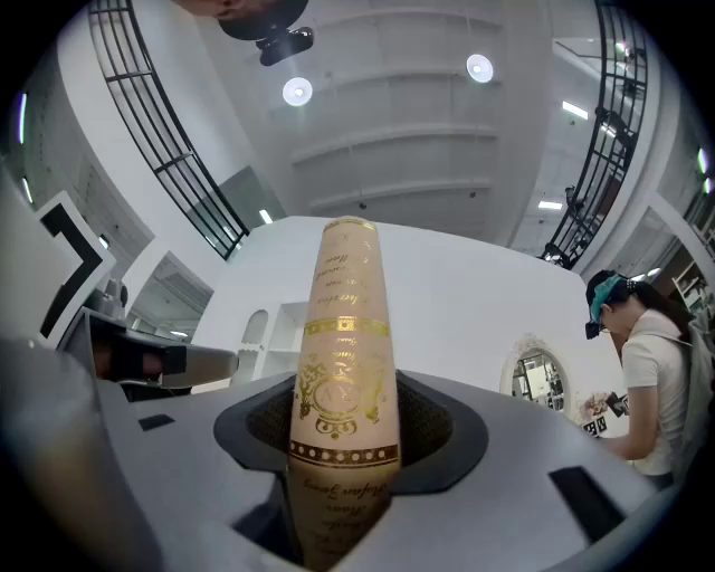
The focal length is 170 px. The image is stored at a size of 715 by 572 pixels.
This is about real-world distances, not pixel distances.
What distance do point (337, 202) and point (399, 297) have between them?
3.758 metres

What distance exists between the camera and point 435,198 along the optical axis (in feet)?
13.010

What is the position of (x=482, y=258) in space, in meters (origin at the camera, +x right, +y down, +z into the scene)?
(1.068, -0.235, 1.242)

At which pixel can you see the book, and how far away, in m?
(342, 359), 0.083 m

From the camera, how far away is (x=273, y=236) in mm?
2173

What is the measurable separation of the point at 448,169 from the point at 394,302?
4346mm

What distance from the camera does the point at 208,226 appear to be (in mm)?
1815

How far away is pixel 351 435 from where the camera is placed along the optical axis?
62 mm

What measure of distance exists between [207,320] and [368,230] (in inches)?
85.45

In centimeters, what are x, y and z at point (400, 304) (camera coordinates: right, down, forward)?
(30.3, 12.9, 115.3)

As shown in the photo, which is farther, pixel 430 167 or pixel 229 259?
pixel 430 167

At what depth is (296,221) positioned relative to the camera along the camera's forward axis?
7.445ft

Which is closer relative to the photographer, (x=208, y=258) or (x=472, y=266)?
(x=472, y=266)

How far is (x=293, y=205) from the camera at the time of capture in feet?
11.972

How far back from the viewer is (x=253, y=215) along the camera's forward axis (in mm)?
3391

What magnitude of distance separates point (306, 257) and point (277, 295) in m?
0.494

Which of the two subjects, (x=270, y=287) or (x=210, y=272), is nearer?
(x=270, y=287)

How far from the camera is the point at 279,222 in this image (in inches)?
94.64
